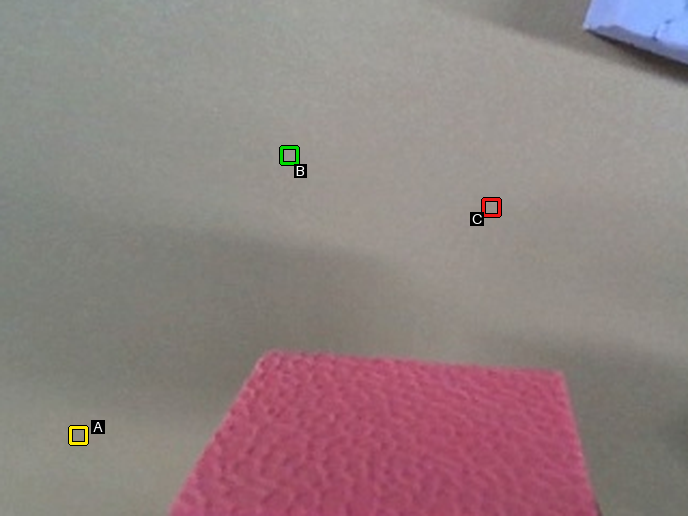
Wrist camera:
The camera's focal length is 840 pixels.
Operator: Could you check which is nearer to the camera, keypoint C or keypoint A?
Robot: Keypoint C
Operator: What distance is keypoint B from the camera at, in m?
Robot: 0.267 m
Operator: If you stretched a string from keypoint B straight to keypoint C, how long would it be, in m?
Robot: 0.066 m
